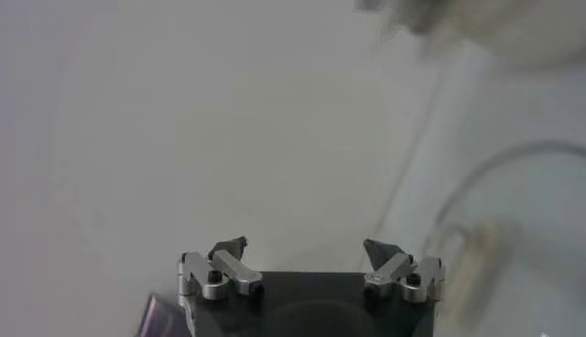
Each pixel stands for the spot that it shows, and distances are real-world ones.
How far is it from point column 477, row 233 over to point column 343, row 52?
~445 mm
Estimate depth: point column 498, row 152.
~366 mm
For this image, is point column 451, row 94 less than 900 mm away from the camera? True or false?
true
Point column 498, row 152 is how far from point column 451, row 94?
~222 mm
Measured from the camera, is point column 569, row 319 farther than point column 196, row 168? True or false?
false
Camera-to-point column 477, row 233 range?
~356 mm
